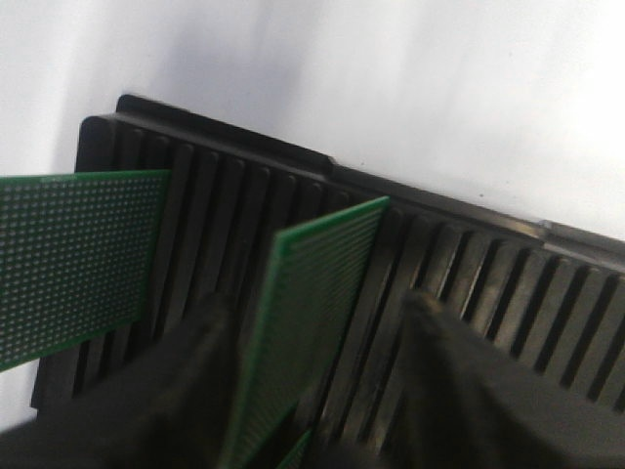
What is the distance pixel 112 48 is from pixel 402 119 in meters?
0.124

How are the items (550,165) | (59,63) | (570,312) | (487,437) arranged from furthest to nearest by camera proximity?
1. (59,63)
2. (550,165)
3. (570,312)
4. (487,437)

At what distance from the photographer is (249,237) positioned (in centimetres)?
16.9

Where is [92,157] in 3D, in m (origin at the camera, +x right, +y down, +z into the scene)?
(-0.078, -0.019, 0.170)

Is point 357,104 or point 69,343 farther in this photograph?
point 357,104

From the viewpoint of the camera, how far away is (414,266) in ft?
0.532

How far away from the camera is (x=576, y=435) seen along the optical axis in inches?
2.42

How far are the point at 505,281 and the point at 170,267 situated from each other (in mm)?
118

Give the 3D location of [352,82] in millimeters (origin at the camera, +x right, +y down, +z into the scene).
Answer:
(15, -52, 191)

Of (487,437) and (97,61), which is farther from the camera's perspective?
(97,61)

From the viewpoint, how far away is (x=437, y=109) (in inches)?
7.39

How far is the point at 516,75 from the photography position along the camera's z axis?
18.2 centimetres

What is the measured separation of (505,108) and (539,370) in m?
0.095

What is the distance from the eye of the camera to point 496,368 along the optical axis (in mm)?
85

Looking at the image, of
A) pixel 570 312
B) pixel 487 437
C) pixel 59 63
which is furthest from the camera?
pixel 59 63

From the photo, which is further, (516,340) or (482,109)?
(482,109)

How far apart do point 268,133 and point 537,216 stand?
0.366 feet

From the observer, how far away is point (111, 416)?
0.221 feet

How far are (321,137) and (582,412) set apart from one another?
0.143 m

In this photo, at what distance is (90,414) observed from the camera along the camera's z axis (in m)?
0.069

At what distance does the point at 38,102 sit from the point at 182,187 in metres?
0.092

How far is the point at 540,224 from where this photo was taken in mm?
186

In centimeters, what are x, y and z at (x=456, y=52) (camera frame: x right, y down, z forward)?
(5.5, -6.1, 18.4)
